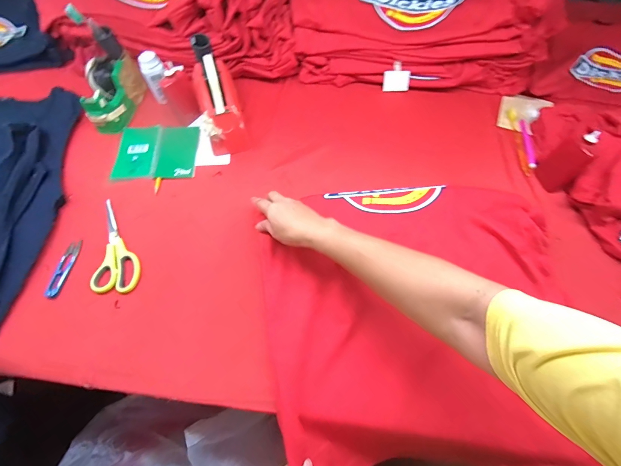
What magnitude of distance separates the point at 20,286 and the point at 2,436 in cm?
25.8

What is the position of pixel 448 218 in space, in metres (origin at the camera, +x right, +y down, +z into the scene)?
(0.226, -0.023, 0.490)

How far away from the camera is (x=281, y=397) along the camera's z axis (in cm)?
39.4

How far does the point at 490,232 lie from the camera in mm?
472

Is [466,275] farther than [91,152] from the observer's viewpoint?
No

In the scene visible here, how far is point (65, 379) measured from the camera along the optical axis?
0.41 metres

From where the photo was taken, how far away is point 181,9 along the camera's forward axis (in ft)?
2.07

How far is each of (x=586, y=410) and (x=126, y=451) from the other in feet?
2.09

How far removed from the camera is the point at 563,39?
0.89 metres

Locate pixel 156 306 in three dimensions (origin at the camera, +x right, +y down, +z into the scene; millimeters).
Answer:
(-241, 114, 469)

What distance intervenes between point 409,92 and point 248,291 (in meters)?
0.58

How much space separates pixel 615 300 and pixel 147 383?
27.90 inches

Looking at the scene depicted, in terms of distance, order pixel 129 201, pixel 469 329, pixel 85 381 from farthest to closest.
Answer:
1. pixel 129 201
2. pixel 85 381
3. pixel 469 329

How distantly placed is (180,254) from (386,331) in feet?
1.16

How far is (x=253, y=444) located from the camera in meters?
0.49

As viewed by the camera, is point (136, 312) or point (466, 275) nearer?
point (466, 275)

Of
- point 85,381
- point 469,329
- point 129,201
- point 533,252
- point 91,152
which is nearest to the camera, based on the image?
point 469,329

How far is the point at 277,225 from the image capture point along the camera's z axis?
44.0cm

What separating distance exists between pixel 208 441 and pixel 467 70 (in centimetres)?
87.6

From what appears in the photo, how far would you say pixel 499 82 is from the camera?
2.238ft

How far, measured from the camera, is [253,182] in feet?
1.90

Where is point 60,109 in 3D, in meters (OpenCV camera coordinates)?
(-0.541, -0.266, 0.650)

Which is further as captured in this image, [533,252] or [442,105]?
[442,105]
